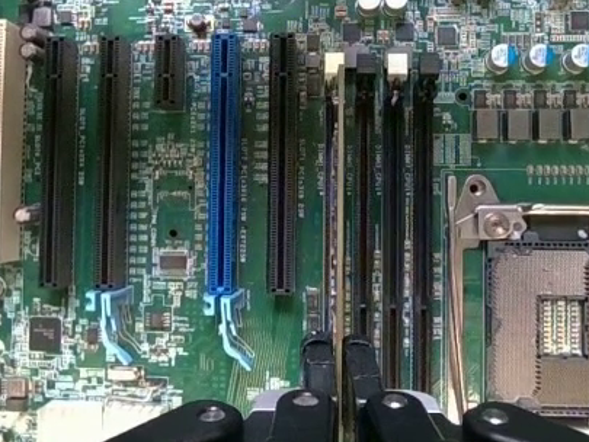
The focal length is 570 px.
> Say the depth of point (396, 317). Round it.
about 8 in
> Length of the straight line joining the processor socket at pixel (572, 319) and point (22, 367)? Round it.
about 8 in
> What's the distance to the ram at pixel (332, 195) from the camera position? Round it.
about 8 in
> Less than 10 in from the camera: is that where point (297, 157) is?
yes
> Work out how far the processor socket at pixel (572, 319) is from the camera's viewpoint. Round it.
about 8 in
